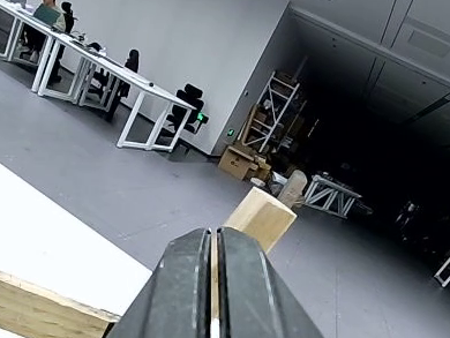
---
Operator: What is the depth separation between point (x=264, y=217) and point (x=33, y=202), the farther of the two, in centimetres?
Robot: My estimate is 39.7 cm.
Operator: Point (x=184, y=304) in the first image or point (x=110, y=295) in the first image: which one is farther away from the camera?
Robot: Point (x=110, y=295) in the first image.
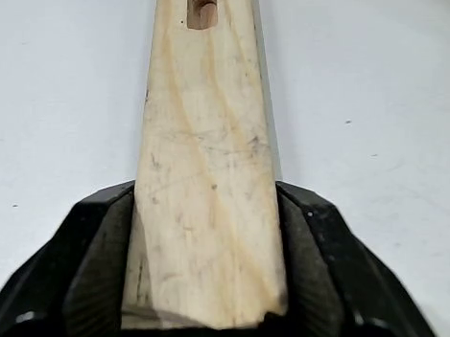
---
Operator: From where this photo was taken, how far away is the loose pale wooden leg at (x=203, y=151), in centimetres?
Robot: About 9.0 cm.
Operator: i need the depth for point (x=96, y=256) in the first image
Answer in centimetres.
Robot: I'd say 46.6 cm.
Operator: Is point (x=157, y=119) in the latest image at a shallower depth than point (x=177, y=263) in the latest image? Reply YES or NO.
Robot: NO
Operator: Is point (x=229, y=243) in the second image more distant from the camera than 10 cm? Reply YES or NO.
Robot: NO
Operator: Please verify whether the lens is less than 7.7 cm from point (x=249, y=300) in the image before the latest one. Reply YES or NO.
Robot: YES
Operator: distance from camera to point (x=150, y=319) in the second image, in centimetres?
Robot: Point (x=150, y=319) in the second image sits about 6.9 cm away.
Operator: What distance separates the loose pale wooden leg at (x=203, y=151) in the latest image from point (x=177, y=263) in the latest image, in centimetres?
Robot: approx 3.4 cm
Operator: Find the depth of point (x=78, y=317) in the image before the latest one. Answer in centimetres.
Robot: Depth: 12.4 cm.
